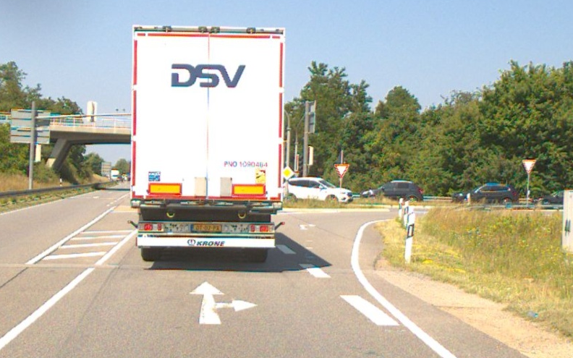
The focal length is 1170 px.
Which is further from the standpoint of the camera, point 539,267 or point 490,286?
point 539,267

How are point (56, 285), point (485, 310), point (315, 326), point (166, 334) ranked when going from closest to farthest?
point (166, 334)
point (315, 326)
point (485, 310)
point (56, 285)

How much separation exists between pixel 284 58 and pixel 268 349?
9.50 meters

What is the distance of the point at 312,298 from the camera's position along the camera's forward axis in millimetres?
15336

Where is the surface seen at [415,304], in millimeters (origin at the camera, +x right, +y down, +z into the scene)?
(1621, 1508, 14813)

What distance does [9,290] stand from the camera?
51.9 ft

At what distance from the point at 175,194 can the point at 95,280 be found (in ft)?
8.51

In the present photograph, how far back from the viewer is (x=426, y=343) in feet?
36.5

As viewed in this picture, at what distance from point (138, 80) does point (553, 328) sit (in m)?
8.80

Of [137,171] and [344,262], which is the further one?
[344,262]

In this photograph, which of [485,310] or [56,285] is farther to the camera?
[56,285]

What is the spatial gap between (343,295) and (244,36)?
5.36 meters

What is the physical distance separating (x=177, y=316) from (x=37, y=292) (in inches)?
121

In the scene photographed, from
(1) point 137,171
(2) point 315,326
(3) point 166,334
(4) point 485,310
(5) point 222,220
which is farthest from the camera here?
(5) point 222,220

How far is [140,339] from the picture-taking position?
36.6 ft

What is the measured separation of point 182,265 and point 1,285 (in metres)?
4.80

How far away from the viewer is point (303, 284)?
1755cm

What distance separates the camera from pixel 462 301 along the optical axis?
15.3 meters

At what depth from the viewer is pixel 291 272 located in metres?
19.9

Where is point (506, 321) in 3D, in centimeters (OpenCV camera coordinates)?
(257, 159, 1381)

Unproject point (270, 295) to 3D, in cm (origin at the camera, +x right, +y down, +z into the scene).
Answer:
(-22, 150, 1575)

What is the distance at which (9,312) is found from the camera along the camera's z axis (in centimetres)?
1322

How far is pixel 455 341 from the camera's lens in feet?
37.1
